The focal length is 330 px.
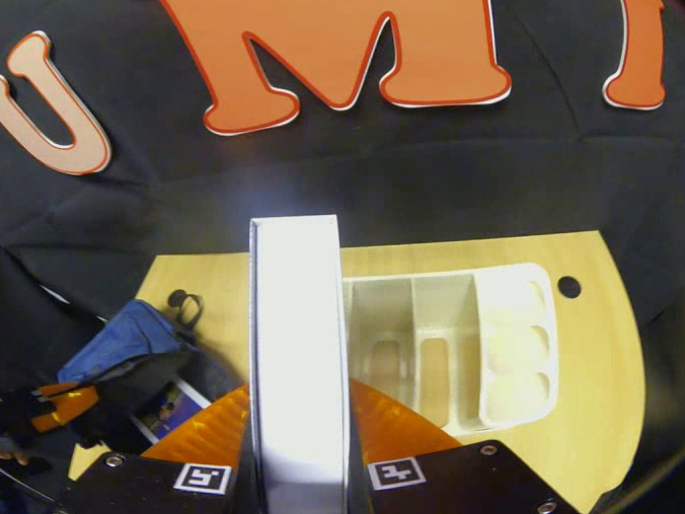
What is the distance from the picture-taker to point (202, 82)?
292 millimetres

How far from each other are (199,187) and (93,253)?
474 millimetres

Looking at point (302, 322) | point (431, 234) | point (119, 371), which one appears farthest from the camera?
point (431, 234)

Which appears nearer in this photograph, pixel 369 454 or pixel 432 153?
pixel 369 454

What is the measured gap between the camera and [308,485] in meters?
0.089

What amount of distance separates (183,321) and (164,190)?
34.6 cm

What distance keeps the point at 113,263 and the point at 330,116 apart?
739mm

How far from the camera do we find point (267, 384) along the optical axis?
10.5cm

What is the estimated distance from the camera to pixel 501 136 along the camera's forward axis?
1.208 ft

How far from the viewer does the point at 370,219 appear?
56.7cm

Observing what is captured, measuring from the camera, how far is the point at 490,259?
2.094ft

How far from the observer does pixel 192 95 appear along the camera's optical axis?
1.012 ft

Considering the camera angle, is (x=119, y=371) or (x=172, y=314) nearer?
(x=119, y=371)

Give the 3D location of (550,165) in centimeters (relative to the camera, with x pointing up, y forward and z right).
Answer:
(15.0, 41.0, 33.2)

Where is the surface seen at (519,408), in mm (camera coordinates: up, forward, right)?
(-216, 325, 233)

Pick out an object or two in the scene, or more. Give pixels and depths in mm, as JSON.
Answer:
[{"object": "book", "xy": [297, 374], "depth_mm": 107}]

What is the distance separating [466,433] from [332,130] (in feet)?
1.802

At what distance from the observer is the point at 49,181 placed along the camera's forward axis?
0.421 meters
